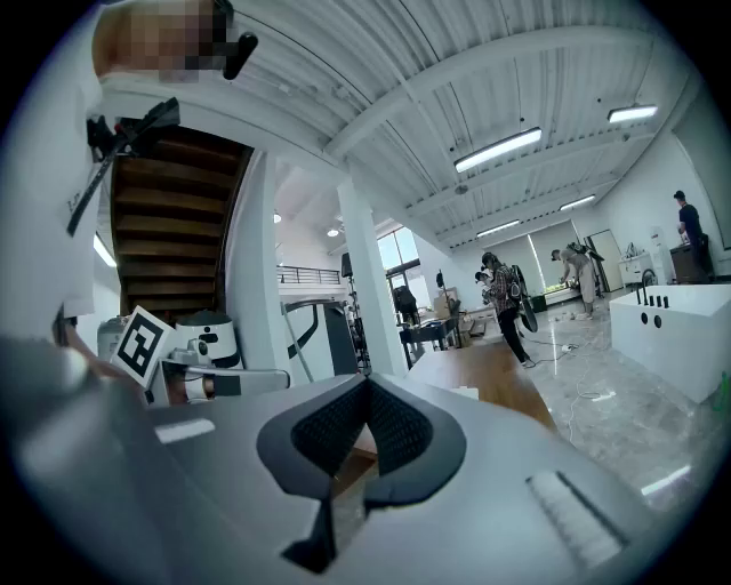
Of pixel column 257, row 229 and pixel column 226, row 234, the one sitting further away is pixel column 226, row 234.
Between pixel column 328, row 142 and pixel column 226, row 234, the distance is 1.7 meters.
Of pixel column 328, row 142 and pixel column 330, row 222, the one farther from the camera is pixel column 330, row 222.
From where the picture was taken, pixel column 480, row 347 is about 1.0 meters away.
